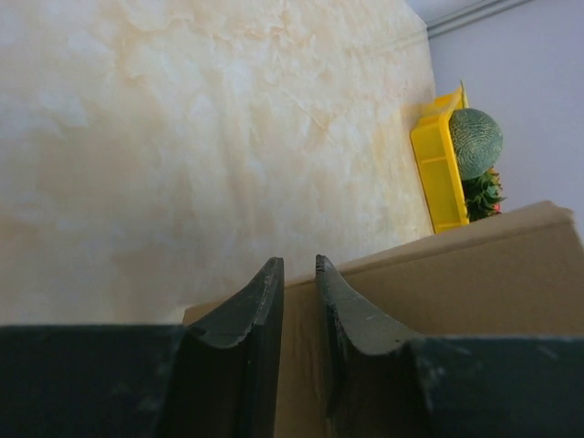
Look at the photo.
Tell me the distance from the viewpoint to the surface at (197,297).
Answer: Roughly 210 mm.
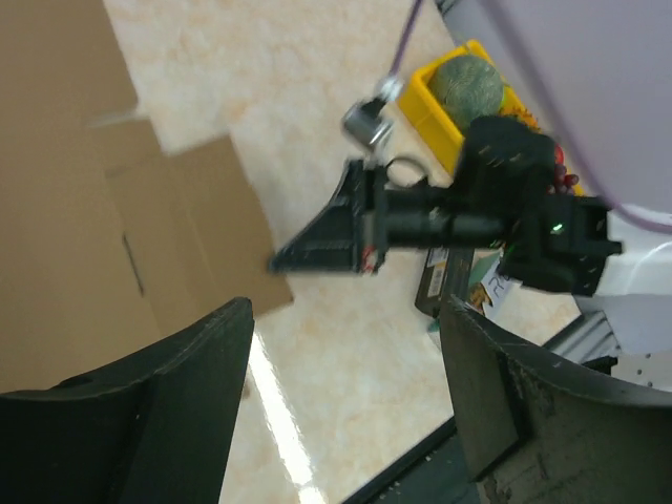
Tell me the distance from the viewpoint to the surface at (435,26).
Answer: Roughly 813 mm.
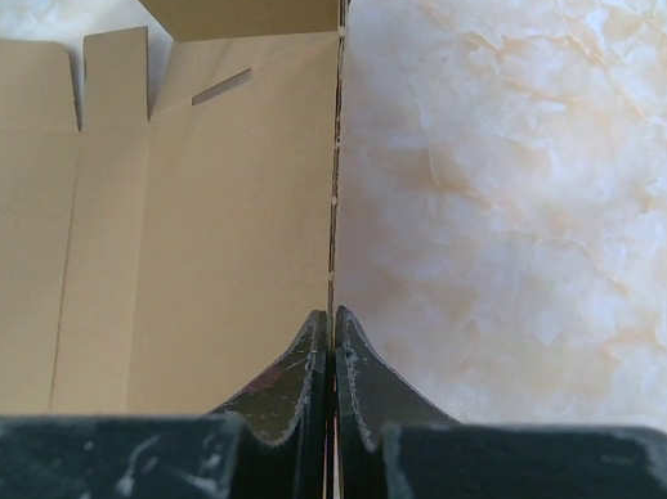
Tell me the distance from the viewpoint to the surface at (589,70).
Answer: Roughly 319 mm.
